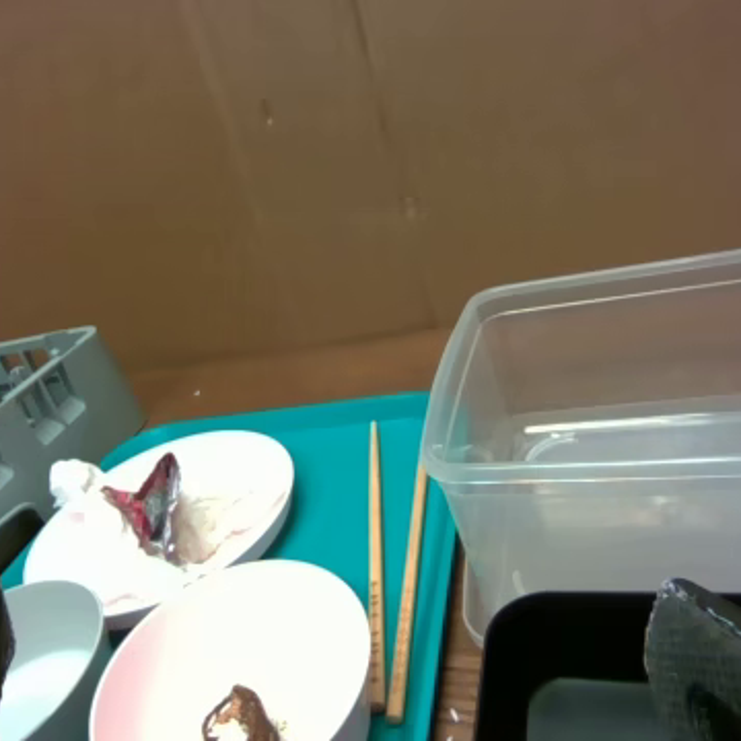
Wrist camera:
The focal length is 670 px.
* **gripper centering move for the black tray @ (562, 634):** right: 3.7 inches; down: 5.4 inches
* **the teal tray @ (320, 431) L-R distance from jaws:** left: 0.3 inches
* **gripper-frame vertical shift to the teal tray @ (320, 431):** down: 7.4 inches
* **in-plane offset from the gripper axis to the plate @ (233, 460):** left: 2.8 inches; down: 7.7 inches
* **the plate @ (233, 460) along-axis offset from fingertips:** 13.7 inches
